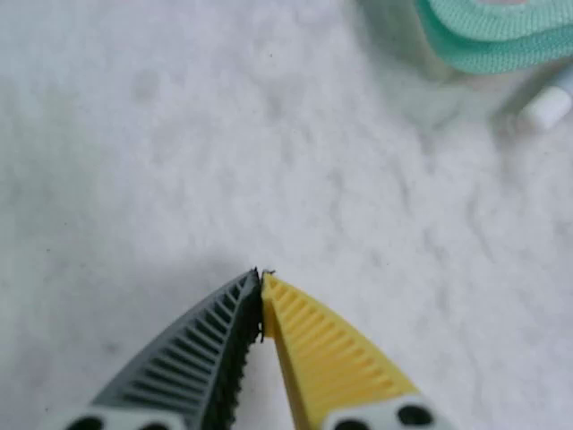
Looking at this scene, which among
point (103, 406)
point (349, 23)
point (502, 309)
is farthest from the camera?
point (349, 23)

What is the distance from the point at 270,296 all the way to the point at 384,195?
5.8cm

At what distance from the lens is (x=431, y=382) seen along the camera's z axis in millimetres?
133

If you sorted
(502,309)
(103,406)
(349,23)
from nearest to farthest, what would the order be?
(103,406)
(502,309)
(349,23)

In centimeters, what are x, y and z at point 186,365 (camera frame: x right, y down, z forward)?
(-2.2, 3.3, 9.0)

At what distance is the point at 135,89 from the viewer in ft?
0.543

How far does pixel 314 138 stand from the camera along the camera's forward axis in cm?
15.4

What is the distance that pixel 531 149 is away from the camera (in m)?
0.142

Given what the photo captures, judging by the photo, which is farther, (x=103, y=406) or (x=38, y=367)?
(x=38, y=367)

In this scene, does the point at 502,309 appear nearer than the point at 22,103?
Yes

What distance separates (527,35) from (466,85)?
0.088 ft

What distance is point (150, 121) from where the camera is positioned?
0.162 m

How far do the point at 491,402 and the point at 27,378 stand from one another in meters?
0.163

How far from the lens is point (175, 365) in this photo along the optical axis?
8.7 centimetres

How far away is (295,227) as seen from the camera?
0.148m

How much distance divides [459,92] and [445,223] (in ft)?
0.163

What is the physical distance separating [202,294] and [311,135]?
72 millimetres

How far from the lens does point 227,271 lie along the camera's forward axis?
14.9 centimetres

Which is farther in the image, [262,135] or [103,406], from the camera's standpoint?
[262,135]

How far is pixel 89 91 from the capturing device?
16.8 cm

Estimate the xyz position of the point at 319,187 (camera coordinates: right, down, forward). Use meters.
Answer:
(0.012, -0.011, 0.150)

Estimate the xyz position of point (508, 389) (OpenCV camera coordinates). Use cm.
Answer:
(7.2, 5.6, 13.1)

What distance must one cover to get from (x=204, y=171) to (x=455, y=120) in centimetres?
9.6
